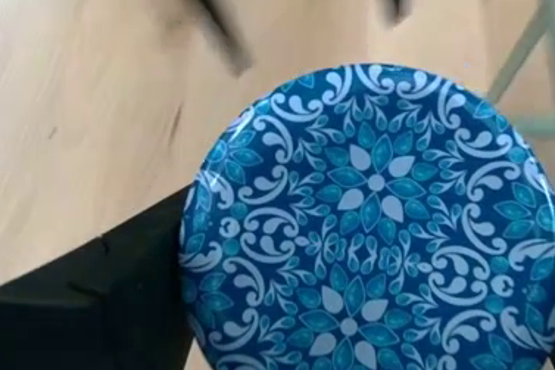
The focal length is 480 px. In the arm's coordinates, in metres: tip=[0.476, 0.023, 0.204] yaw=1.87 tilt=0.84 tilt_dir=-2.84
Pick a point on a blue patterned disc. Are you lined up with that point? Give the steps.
Blue patterned disc: at (376, 223)
Where the gripper would land, going straight down: (366, 199)
Error right in the picture ≈ -0.001 m
Error up in the picture ≈ -0.013 m
Picture right, in the arm's axes = (cos(yaw), sin(yaw)) = (cos(1.87), sin(1.87)) = (-0.295, 0.956)
Picture up, in the arm's axes = (-sin(yaw), cos(yaw)) = (-0.956, -0.295)
Move = error right × picture right + error up × picture up = -0.001 × (-0.295, 0.956) + (-0.013) × (-0.956, -0.295) = (0.013, 0.003) m
New position = tip + move = (0.476, 0.023) + (0.013, 0.003) = (0.489, 0.026) m
Length of the move = √(0.013² + 0.003²) = 0.013 m
Lined up (within 0.02 m)? 0.013 < 0.02, so yes
